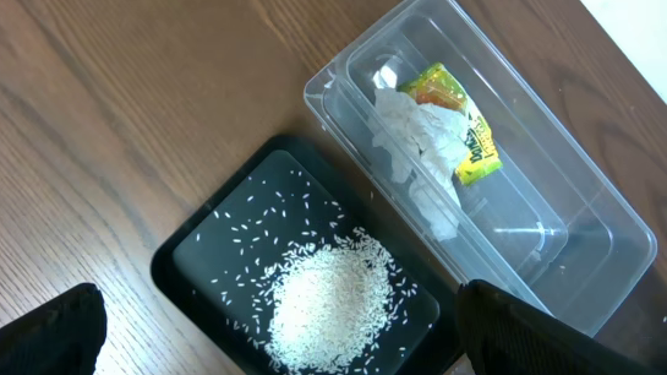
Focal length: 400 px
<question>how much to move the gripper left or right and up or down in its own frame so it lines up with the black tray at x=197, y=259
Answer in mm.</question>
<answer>The alignment correction needed for the black tray at x=197, y=259 in the gripper frame is 79 millimetres left and 185 millimetres down.</answer>
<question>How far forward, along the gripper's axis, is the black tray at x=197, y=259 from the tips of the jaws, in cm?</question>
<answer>Roughly 23.8 centimetres ahead of the tips.</answer>
